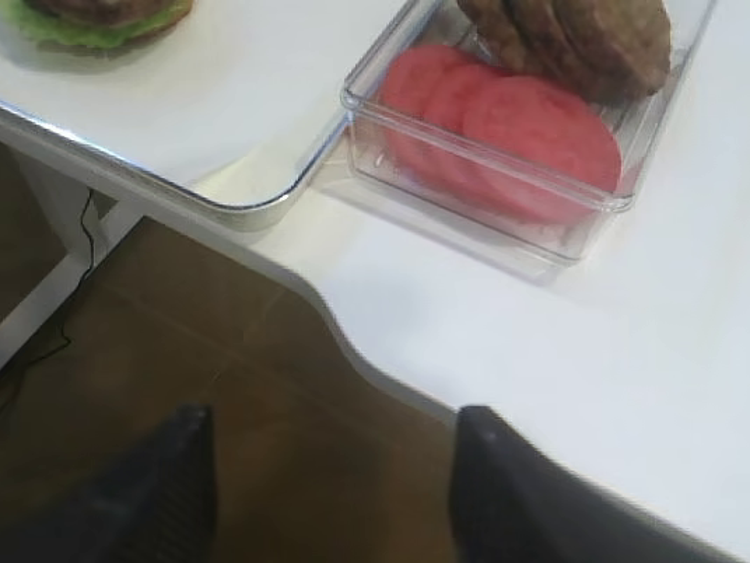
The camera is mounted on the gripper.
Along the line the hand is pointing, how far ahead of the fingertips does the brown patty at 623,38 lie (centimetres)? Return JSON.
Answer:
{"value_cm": 24}
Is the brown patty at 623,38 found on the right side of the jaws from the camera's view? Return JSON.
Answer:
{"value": true}
